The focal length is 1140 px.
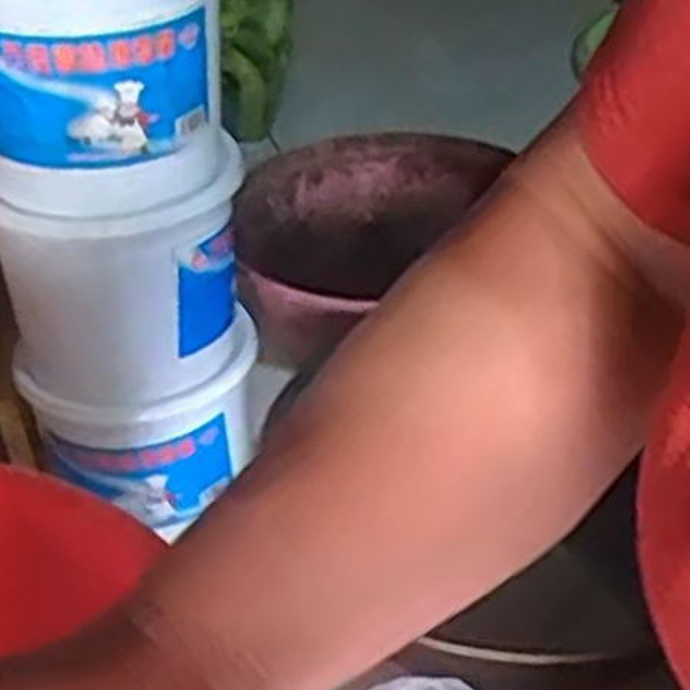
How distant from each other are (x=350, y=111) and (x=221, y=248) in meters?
1.780

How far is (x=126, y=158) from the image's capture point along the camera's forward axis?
0.732 meters

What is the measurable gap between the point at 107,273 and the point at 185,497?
0.230 meters

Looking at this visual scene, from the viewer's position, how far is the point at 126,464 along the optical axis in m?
0.884

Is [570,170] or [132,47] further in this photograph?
[132,47]

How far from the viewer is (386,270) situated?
129.3 centimetres

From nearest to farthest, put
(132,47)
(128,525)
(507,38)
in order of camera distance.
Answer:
1. (128,525)
2. (132,47)
3. (507,38)

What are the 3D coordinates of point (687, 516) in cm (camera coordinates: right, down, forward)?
(7.6, 3.8, 25.6)

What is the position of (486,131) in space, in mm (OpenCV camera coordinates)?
(312, -472, 2505)

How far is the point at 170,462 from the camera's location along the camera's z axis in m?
0.894

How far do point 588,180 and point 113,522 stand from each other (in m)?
0.250

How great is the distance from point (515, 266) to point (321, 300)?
2.373ft

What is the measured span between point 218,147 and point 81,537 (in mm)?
370

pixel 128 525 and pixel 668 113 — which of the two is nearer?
pixel 668 113

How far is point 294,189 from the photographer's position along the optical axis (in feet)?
4.209

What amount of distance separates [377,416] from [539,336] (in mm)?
54

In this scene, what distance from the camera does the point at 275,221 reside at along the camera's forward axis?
127.4cm

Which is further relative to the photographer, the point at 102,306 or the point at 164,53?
the point at 102,306

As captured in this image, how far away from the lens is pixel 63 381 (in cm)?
85.4

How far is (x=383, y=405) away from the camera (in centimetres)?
32.5

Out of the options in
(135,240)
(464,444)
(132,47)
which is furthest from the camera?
(135,240)

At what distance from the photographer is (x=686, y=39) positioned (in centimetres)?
27.9

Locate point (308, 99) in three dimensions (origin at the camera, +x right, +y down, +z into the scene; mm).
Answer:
(-82, -547, 2521)
